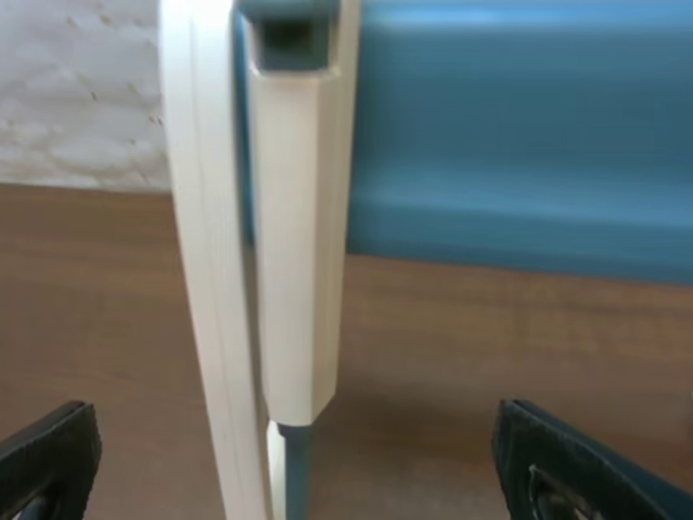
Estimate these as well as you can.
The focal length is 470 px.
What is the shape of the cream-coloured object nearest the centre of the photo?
It is long and narrow, with flat, angled sides.
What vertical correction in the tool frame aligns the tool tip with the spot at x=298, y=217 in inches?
up: 1.0 inches
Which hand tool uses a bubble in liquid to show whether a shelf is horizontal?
A spirit level
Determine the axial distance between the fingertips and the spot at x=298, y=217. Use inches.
1.6 inches
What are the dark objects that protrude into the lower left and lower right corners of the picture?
The gripper's fingers
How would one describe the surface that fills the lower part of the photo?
It is a brown surface with a wood-like grain.
